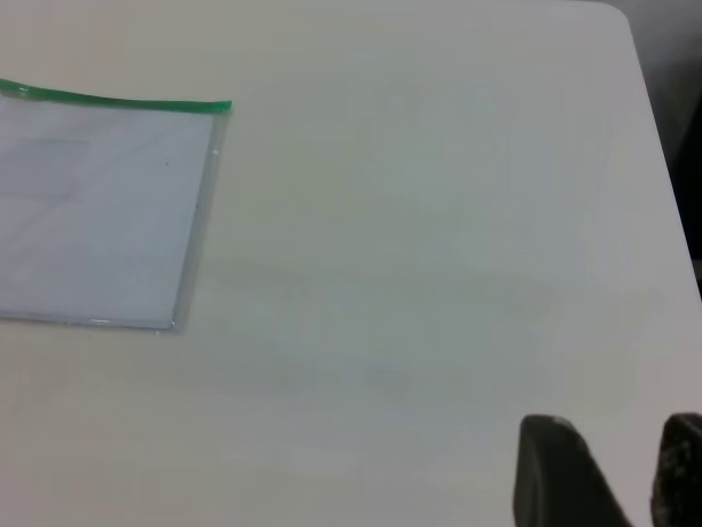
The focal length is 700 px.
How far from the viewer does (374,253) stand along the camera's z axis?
0.566 meters

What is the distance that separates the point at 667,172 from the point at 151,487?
0.500 meters

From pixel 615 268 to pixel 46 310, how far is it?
1.460 feet

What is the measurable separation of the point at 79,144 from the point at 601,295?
0.457m

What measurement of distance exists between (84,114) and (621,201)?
47.9cm

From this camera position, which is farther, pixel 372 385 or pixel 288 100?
pixel 288 100

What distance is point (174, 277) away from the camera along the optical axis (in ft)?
1.784

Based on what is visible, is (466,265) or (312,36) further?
(312,36)

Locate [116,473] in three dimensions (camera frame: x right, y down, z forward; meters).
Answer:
(-0.155, 0.139, 0.459)

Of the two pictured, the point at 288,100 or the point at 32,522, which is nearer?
the point at 32,522

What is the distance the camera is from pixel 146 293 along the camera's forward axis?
53.4 cm

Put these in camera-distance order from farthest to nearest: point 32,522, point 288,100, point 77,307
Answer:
1. point 288,100
2. point 77,307
3. point 32,522

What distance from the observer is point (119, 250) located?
55.4 centimetres

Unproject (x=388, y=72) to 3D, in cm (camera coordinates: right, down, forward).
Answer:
(3.6, -18.5, 68.2)

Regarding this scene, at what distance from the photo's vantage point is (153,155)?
610 mm

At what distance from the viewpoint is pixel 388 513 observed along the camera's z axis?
1.491 ft

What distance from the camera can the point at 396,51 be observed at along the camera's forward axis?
2.299ft

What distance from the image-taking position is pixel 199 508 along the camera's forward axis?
0.450m

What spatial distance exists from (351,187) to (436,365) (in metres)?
0.178

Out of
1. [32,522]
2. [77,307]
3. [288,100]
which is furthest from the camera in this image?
[288,100]

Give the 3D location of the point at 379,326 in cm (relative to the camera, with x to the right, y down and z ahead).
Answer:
(2.1, 4.8, 53.0)

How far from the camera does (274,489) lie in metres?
0.459

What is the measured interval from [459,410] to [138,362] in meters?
0.233
